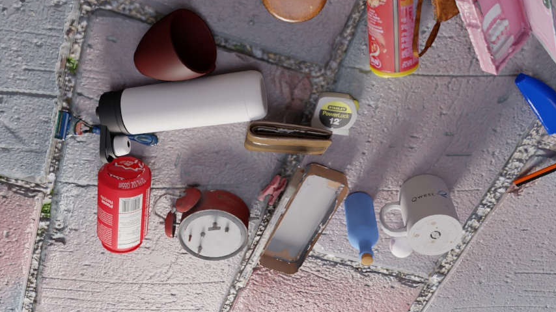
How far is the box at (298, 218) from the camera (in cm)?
93.8
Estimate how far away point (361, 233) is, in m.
0.898
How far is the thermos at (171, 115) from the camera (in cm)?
81.9
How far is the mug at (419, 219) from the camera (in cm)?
93.6
